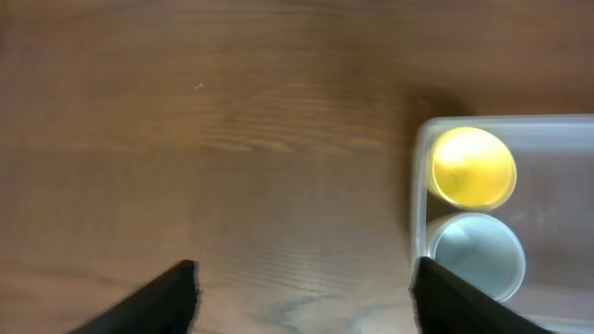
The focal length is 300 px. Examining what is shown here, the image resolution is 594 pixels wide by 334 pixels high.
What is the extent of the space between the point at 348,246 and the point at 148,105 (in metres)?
0.355

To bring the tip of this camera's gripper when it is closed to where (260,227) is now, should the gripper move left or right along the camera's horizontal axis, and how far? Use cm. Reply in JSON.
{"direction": "left", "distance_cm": 5.1}

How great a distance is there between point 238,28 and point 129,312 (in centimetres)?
44.5

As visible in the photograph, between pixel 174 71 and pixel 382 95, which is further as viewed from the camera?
pixel 174 71

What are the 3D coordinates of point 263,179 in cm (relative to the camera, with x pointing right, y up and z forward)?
(-4.9, -1.6, 41.1)

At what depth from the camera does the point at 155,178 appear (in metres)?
0.437

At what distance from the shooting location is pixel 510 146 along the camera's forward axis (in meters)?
0.363

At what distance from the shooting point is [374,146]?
15.37 inches

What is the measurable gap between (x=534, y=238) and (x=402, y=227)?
0.149 meters

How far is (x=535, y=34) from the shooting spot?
371 mm

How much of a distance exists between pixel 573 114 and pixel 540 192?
101mm

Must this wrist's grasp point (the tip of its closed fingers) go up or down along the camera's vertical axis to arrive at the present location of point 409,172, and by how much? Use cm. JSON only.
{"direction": "up", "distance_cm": 2.8}

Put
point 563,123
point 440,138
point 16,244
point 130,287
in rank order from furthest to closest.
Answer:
1. point 16,244
2. point 130,287
3. point 563,123
4. point 440,138

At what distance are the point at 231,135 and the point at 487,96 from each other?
0.337 meters

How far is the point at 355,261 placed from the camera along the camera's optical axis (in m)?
0.381

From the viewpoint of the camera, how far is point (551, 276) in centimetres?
34.3

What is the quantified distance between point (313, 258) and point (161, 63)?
36.2 centimetres

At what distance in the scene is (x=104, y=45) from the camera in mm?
475

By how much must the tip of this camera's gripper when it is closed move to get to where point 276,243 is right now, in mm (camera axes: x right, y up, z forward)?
(-29, -67, 304)

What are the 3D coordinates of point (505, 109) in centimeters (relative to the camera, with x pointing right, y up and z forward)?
(25.5, 7.2, 36.9)

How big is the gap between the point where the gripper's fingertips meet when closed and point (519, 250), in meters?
0.274

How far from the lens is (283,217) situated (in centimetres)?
40.1

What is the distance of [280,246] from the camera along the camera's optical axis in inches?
15.67

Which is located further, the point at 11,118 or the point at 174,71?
the point at 11,118

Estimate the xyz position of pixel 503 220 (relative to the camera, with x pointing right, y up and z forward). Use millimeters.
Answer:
(244, -63, 357)

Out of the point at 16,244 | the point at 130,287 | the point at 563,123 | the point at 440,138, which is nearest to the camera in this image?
the point at 440,138
